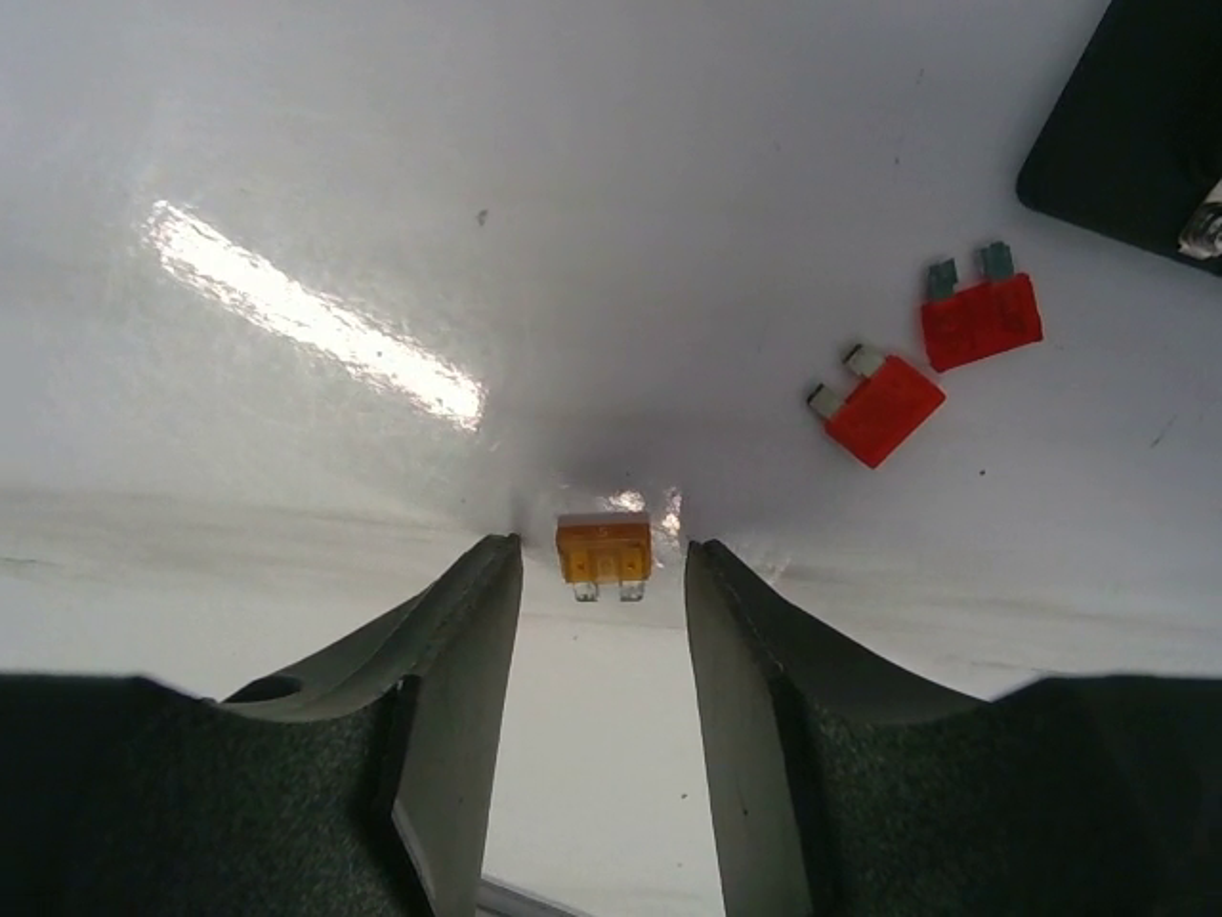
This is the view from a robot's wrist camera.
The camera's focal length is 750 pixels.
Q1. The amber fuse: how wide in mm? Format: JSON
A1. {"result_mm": 19}

